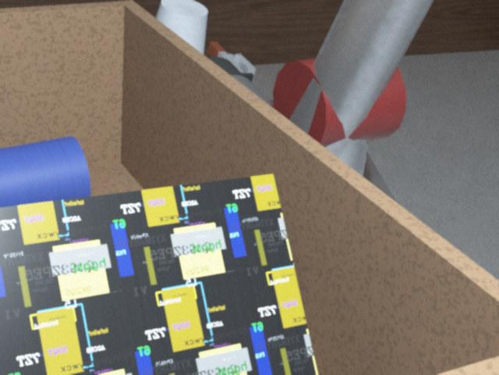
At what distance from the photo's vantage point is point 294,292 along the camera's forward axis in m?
0.519

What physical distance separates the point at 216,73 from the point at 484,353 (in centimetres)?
34.6

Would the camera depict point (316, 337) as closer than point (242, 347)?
No

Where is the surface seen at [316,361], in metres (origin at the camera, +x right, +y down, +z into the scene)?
(0.048, 0.124, 0.673)

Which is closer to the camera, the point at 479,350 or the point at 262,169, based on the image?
the point at 479,350

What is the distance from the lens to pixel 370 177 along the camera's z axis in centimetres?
100.4

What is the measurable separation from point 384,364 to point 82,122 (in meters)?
0.459

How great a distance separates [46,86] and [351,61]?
31.7 centimetres

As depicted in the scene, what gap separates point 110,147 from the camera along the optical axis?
0.965 metres

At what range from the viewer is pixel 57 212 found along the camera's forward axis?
1.544 ft

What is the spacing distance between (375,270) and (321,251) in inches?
2.47

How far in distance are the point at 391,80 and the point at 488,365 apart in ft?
1.331

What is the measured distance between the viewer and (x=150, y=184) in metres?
0.914

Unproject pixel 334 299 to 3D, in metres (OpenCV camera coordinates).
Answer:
(0.058, 0.076, 0.638)

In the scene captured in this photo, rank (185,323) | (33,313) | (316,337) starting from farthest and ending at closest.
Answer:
1. (316,337)
2. (185,323)
3. (33,313)

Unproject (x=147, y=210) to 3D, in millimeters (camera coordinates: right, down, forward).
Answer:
(-53, 12, 492)

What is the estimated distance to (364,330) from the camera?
61.1 centimetres

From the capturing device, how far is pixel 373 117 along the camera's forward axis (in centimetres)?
80.0

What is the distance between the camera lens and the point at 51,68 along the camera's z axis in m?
0.897

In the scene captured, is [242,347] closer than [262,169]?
Yes

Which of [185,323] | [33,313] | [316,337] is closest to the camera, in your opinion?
[33,313]

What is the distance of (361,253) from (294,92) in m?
0.241

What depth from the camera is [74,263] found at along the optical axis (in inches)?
18.43
